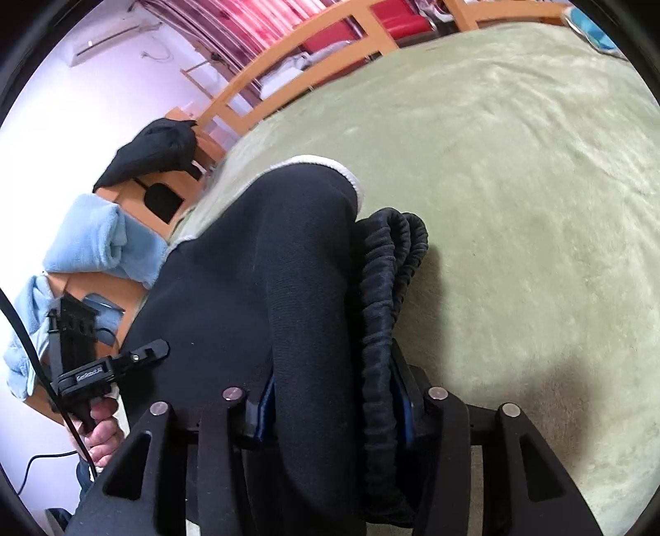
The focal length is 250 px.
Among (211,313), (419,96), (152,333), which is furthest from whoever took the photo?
(419,96)

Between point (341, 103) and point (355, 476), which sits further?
point (341, 103)

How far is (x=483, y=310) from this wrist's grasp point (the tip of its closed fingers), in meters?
0.10

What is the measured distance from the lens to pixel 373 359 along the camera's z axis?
0.286ft

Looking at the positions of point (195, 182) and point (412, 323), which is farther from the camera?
point (195, 182)

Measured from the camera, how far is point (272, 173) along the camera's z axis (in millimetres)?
139

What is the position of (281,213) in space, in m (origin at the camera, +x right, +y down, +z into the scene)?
(-0.025, -0.031, 0.113)

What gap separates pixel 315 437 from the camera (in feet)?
0.23

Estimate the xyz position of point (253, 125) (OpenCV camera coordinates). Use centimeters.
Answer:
(-32.7, -62.5, 84.8)

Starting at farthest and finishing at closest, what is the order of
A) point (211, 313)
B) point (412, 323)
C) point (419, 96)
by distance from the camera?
point (419, 96) → point (211, 313) → point (412, 323)

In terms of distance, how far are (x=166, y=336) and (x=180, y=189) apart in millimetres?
910

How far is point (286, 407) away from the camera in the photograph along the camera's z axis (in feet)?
0.25

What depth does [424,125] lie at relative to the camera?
0.908ft

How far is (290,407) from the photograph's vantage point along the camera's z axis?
0.252ft

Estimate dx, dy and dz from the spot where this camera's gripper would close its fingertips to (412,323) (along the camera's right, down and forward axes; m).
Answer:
(0.052, -0.008, 0.038)

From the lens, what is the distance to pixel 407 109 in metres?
0.32

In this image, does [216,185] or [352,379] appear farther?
[216,185]

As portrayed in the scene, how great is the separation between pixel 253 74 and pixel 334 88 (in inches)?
12.95

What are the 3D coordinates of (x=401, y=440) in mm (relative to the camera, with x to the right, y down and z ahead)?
(22, 52, 69)

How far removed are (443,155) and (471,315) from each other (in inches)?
7.08

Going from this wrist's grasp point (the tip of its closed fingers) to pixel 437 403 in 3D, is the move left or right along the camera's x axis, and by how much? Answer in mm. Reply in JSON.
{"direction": "right", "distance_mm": 32}

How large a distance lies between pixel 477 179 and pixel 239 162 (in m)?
0.81

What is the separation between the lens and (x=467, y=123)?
0.23 m

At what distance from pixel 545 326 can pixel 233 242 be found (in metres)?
0.21

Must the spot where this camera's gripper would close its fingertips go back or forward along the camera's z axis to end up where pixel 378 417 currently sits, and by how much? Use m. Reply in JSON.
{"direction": "back", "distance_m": 0.053}

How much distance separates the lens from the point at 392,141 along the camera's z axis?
0.30m
